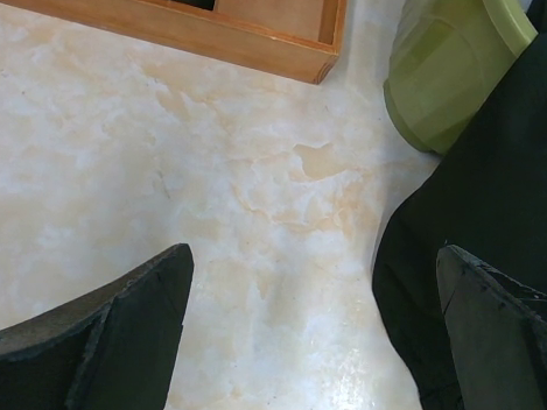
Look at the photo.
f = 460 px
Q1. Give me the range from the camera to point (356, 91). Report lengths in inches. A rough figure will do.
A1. 14 in

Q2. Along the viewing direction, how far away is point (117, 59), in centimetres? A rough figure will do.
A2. 33 cm

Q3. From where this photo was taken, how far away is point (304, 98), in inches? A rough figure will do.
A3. 14 in

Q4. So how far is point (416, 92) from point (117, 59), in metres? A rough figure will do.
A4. 0.21 m

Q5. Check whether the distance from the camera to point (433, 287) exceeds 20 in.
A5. no

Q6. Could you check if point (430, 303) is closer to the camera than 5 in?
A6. no

